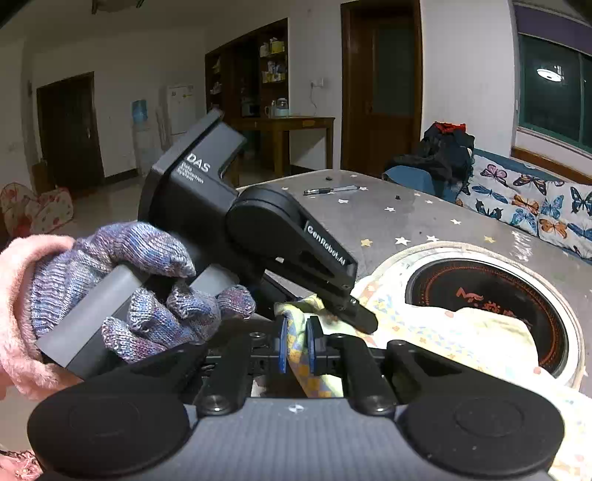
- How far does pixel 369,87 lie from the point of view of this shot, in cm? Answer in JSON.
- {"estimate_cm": 224.7}
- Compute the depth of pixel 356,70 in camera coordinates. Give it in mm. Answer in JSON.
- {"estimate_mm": 2204}
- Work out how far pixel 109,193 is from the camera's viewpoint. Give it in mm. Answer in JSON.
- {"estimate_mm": 3331}
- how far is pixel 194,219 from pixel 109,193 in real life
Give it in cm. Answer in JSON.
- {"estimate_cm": 426.5}
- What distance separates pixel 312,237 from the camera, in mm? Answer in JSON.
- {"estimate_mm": 154}
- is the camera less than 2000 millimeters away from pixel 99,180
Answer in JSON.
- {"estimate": false}
